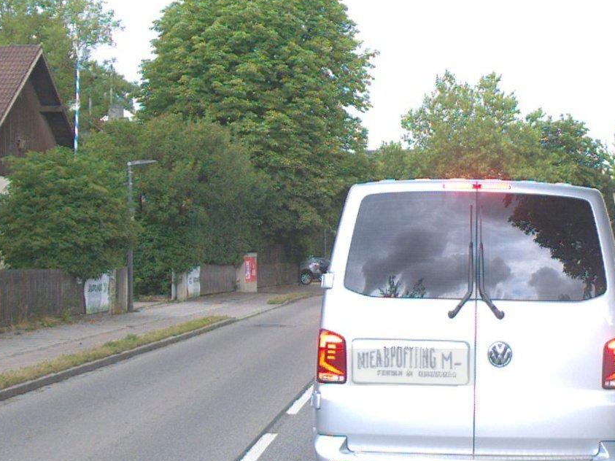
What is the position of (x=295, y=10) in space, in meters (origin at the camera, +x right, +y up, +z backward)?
(-0.48, 9.32, -53.05)

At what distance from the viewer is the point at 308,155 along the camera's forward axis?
51209 mm

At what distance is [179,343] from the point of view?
21443 millimetres

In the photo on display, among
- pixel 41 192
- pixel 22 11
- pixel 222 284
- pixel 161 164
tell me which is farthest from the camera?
pixel 22 11

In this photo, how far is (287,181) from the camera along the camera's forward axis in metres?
49.6

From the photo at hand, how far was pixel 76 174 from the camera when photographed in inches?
1066

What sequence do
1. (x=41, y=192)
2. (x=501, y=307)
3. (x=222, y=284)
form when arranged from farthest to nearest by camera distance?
(x=222, y=284)
(x=41, y=192)
(x=501, y=307)

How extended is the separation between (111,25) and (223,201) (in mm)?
14526

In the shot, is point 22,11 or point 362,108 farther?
point 362,108

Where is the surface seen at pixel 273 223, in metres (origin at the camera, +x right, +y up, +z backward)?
(-1.41, 0.29, -50.90)

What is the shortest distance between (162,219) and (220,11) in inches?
671

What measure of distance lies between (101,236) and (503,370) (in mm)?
21003

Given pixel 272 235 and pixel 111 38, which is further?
pixel 272 235

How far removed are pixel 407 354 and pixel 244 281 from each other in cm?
4261

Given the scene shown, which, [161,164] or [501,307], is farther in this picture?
[161,164]

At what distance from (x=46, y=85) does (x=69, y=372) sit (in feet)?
112

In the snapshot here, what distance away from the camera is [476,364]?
6.24 metres

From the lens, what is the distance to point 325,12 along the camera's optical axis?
54.1 metres

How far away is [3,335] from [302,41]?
113ft

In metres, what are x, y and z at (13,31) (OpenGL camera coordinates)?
(-11.60, 7.54, -48.60)

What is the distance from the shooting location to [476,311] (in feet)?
20.7

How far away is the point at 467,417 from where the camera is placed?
625cm

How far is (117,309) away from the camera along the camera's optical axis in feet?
98.5
